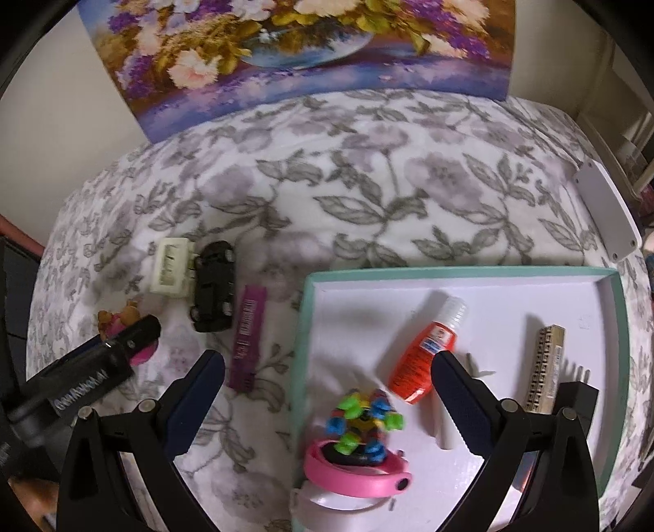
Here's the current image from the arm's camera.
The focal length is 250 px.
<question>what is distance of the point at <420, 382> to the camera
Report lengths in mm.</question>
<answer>Roughly 131 mm from the viewpoint.</answer>
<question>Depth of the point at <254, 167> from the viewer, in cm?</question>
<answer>It's about 22.1 cm away.</answer>
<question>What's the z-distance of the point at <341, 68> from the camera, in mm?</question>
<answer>It's 232 mm away.</answer>
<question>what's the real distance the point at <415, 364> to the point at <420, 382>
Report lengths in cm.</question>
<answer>About 1.2 cm.</answer>
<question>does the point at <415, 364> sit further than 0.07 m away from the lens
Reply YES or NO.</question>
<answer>YES</answer>
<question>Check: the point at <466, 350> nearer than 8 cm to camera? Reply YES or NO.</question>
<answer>NO</answer>
